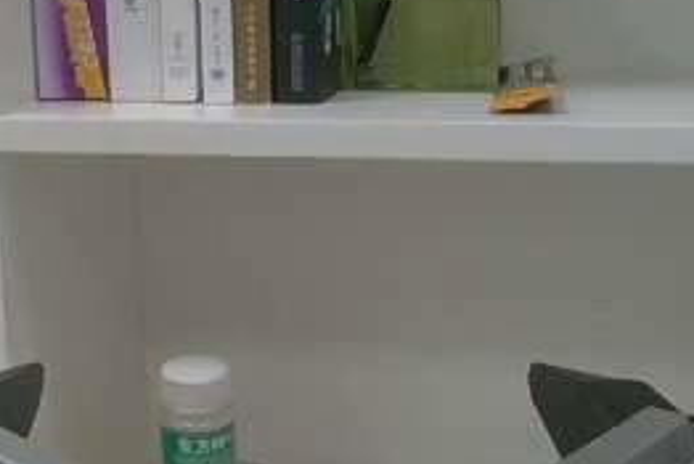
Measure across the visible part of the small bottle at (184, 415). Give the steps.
Real size ≈ 3.9 cm
Edges: (159, 417), (230, 413)
Size in pixels = √((230 − 159)² + (417 − 413)²) = 71 px
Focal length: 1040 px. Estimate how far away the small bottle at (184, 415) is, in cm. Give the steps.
Depth = focal length × real size / size in pixels = 1040 × 3.9 / 71 = 57.1 cm
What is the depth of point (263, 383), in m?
0.784
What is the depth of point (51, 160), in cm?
61.1
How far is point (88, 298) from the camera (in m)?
0.673
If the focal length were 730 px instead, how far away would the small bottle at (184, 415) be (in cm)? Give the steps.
Depth = focal length × real size / size in pixels = 730 × 3.9 / 71 = 40.1 cm
